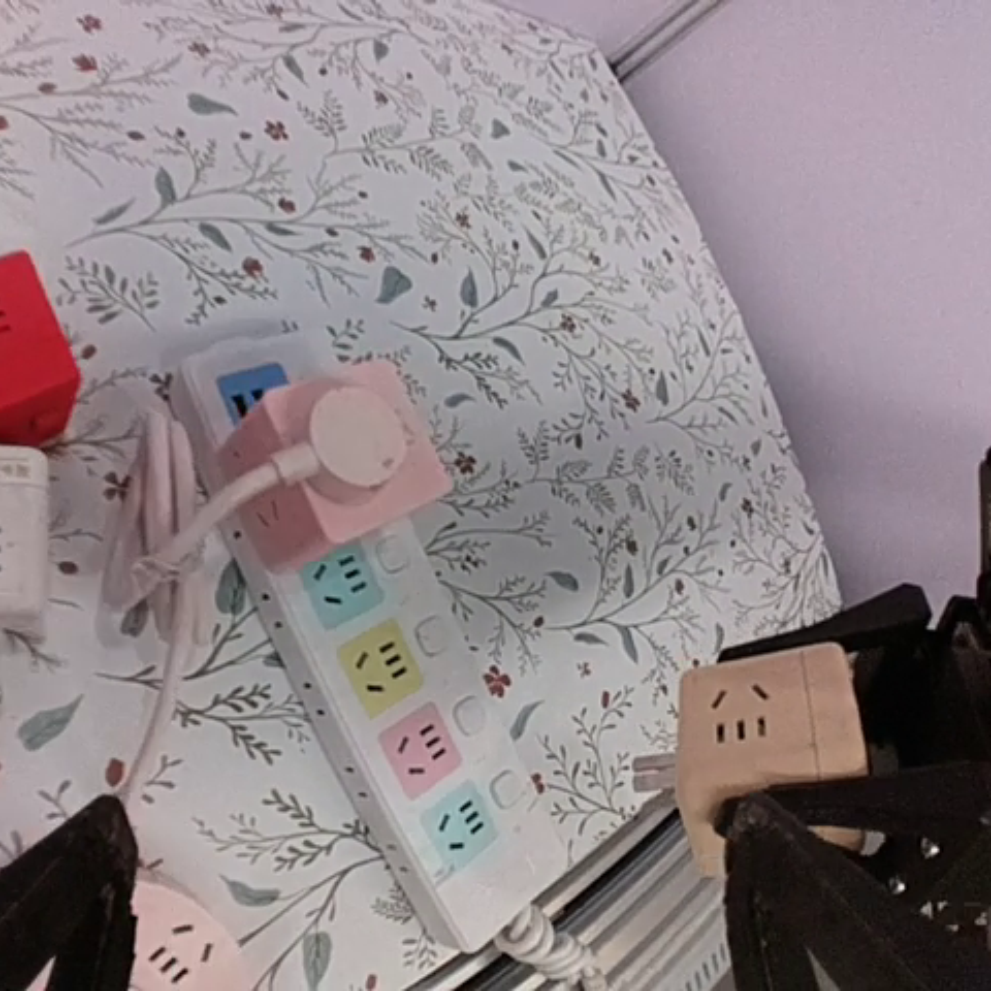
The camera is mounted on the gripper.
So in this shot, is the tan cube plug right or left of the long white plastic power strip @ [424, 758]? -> Right.
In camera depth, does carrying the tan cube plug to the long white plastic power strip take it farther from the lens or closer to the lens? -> Farther.
